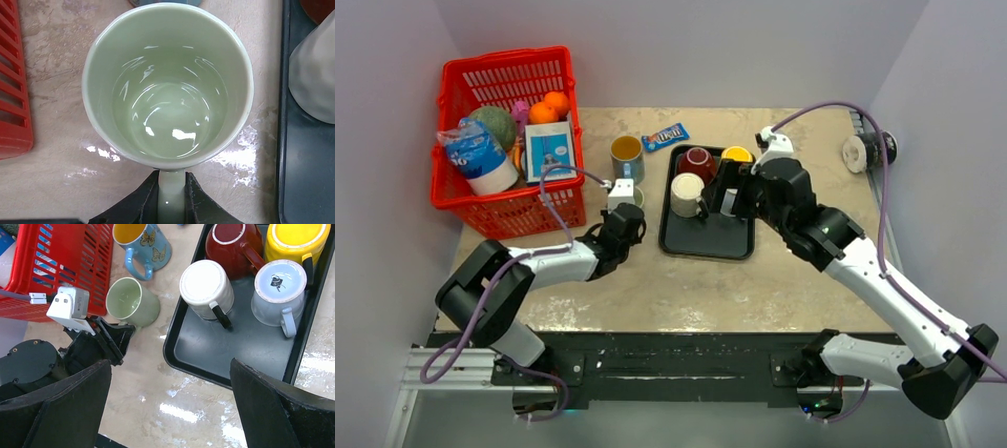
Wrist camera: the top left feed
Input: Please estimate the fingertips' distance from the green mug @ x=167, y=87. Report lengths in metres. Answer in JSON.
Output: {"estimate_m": 0.068}
